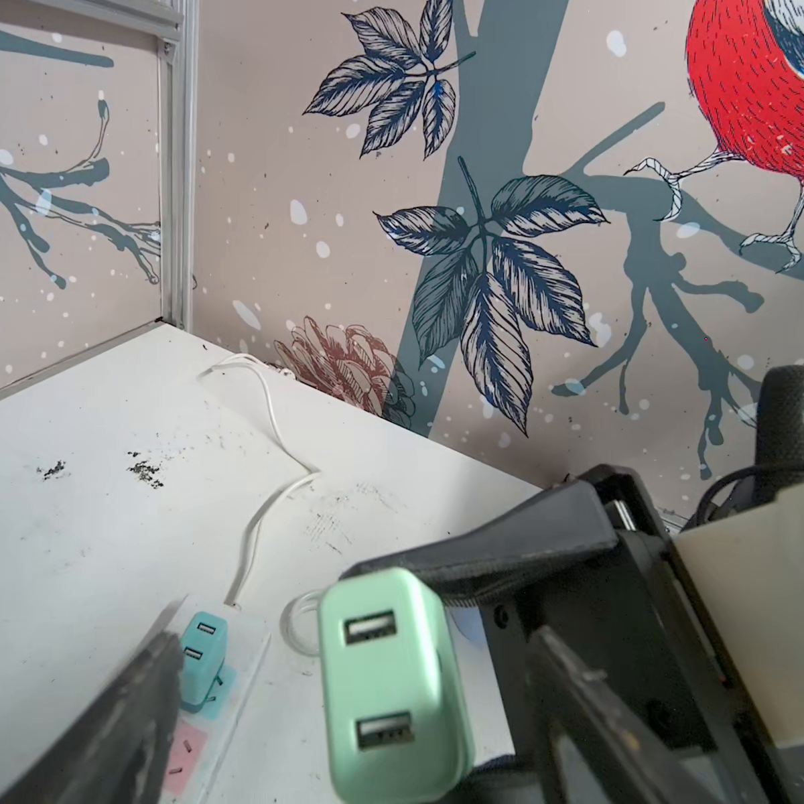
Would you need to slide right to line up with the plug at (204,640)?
No.

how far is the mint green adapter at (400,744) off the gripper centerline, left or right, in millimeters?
11 millimeters to the right.

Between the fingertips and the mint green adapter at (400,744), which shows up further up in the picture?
The fingertips.

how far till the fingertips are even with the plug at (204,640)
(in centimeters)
14.4 centimeters.

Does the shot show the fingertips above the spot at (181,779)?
Yes.

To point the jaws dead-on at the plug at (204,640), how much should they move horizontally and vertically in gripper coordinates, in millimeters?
98 millimeters to the left, then 192 millimeters down.

